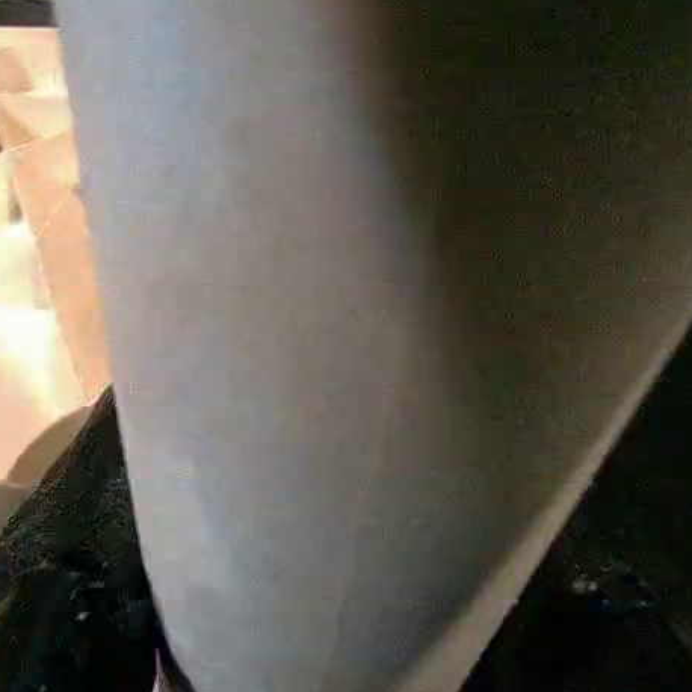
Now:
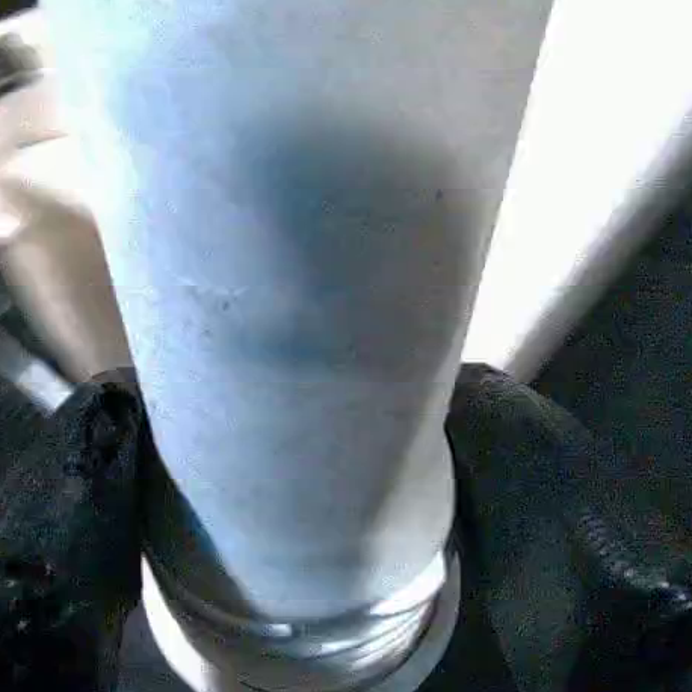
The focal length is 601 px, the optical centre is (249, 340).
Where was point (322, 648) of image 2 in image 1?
out of view
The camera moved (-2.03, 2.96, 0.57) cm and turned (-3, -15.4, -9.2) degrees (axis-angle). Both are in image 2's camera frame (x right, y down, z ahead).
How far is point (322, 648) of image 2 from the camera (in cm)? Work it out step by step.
In image 1: out of view, so can't triangulate
Estimated depth ~ 8.4 cm
